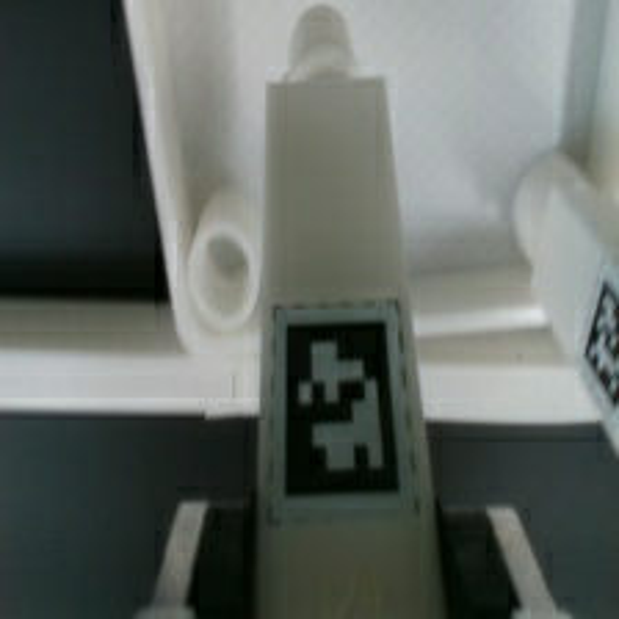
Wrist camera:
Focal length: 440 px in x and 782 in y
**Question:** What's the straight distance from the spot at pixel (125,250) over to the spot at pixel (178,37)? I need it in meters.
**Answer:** 0.073 meters

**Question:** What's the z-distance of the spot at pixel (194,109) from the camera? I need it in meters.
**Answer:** 0.209 meters

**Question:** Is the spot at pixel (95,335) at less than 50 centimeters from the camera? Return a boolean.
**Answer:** True

